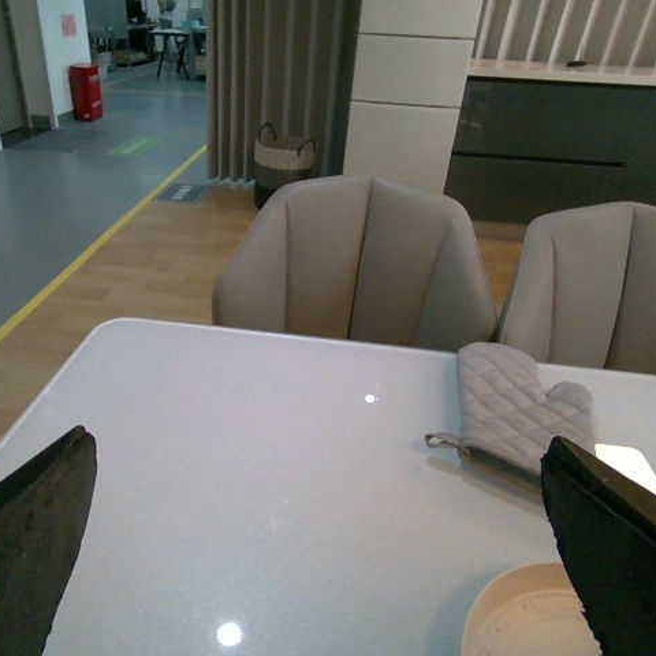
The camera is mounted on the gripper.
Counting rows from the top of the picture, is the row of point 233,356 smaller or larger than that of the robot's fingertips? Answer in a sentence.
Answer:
The row number is smaller for point 233,356.
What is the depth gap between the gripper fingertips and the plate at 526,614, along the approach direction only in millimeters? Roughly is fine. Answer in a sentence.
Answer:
To be level with the plate at 526,614, the gripper must still advance 182mm.
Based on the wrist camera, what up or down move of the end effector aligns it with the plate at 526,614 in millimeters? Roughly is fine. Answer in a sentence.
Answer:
Viewed through the wrist-mounted camera, the plate at 526,614 is displaced vertically from the gripper's boresight by 335mm down.
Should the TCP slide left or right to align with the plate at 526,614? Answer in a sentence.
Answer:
Relative to my fingers, the plate at 526,614 is on my right.
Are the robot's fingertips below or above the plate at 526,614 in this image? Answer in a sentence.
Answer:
In the image, the robot's fingertips are above the plate at 526,614.
